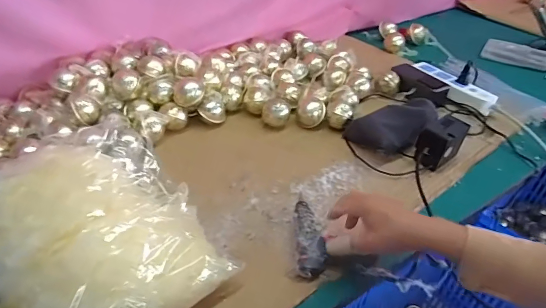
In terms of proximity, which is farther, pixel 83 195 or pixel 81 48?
pixel 81 48

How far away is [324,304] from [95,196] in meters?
0.308

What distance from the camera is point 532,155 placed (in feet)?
2.633

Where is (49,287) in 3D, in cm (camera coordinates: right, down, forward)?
(-23.9, 14.3, 39.8)

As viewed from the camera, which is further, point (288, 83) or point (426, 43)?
point (426, 43)

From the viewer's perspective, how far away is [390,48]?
1.147m

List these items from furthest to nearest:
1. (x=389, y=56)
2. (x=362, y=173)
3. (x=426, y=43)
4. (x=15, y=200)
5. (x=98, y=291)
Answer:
1. (x=426, y=43)
2. (x=389, y=56)
3. (x=362, y=173)
4. (x=15, y=200)
5. (x=98, y=291)

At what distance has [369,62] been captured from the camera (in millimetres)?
1099

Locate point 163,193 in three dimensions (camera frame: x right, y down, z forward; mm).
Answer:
(-149, 54, 508)

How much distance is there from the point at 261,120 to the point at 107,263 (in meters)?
0.440

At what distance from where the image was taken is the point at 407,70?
916 millimetres

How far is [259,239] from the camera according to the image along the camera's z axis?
539 mm

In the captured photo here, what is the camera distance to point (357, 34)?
1.223 meters

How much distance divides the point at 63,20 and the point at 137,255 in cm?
54.8

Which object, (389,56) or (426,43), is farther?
(426,43)

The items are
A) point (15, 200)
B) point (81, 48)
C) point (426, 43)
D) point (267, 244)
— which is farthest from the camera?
point (426, 43)

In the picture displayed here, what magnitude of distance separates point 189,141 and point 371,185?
1.141ft

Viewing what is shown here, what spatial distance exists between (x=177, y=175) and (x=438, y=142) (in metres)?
0.475

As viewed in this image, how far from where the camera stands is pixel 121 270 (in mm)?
401

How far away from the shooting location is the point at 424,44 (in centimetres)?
123.4

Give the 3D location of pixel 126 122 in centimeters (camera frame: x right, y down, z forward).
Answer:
(-27.3, -5.8, 70.1)

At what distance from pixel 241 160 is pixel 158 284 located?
1.225ft

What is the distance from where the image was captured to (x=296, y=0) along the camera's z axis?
111.2 centimetres
